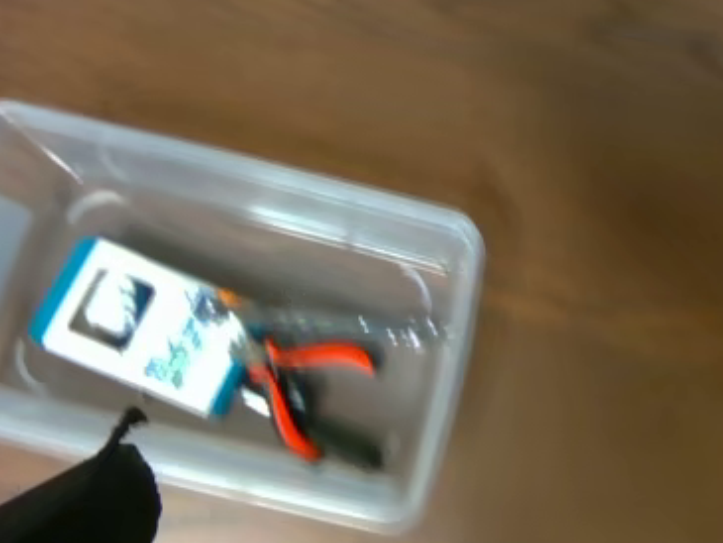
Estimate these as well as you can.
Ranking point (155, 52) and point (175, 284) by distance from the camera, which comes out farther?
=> point (155, 52)
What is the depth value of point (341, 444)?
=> 459mm
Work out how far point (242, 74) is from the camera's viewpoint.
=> 526mm
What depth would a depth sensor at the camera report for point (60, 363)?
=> 484mm
